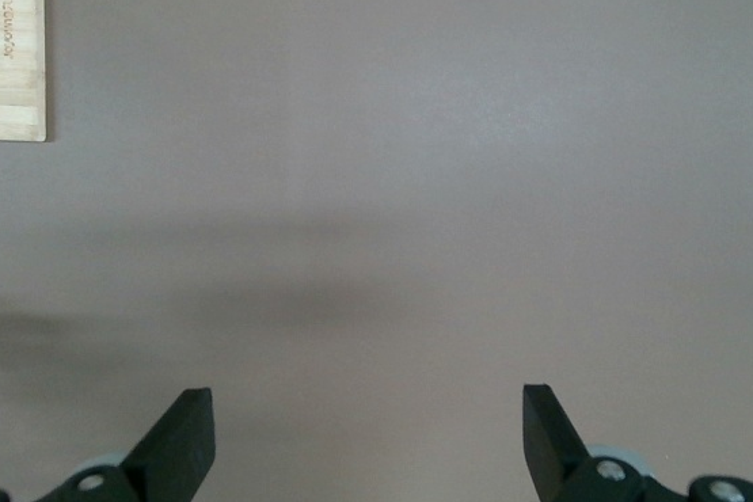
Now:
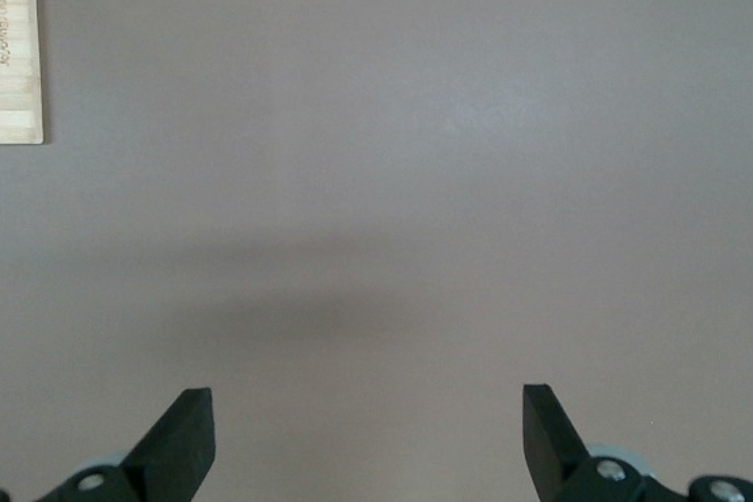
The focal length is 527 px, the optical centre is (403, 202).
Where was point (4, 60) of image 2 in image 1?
[8, 52]
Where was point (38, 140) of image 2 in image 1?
[40, 137]
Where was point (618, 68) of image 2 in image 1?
[649, 89]
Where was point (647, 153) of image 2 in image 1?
[675, 179]
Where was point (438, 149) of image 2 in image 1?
[459, 166]
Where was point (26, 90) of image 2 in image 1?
[30, 85]
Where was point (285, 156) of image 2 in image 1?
[299, 166]
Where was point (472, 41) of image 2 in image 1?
[500, 54]
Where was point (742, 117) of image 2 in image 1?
out of view
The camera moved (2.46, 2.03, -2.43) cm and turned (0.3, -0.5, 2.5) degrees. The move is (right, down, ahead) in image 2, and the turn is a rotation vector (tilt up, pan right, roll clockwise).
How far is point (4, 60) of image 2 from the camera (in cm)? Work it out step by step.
Match in image 1: (8, 52)
Lens distortion: small
Without the rotation = (8, 52) rotated by (-0.3, 0.5, -2.5) degrees = (10, 73)
Disparity in y = 73 - 60 = 13 px
Pixels from centre = 73 - 202 = -129 px
Depth = (focal length * move down - pixels from centre * move ahead) / disparity = (527 * 2.03 - (-129) * (-2.43)) / 13 = (1069.81 - 313.47) / 13 = 756.34 / 13 = 58.2 cm
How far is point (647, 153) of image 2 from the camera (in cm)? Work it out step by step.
Match in image 1: (675, 179)
Lens distortion: small
Without the rotation = (675, 179) rotated by (-0.3, 0.5, -2.5) degrees = (680, 170)
Disparity in x = 680 - 647 = 33 px
Pixels from centre = 680 - 403 = 277 px
Depth = (focal length * move right - pixels from centre * move ahead) / disparity = (527 * 2.46 - 277 * (-2.43)) / 33 = (1296.42 - (-673.11)) / 33 = 1969.53 / 33 = 59.7 cm
